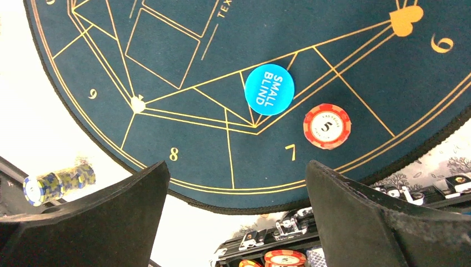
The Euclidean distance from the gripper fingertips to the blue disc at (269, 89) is 0.113 m.
